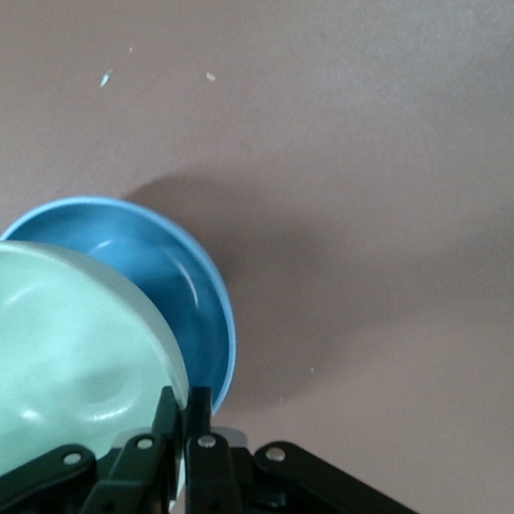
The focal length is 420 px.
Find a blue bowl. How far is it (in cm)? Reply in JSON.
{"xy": [180, 290], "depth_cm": 21.3}
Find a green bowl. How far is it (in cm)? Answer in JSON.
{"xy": [19, 359], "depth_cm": 18.4}
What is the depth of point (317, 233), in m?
0.216
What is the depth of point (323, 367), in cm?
23.1
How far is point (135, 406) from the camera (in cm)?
18.8
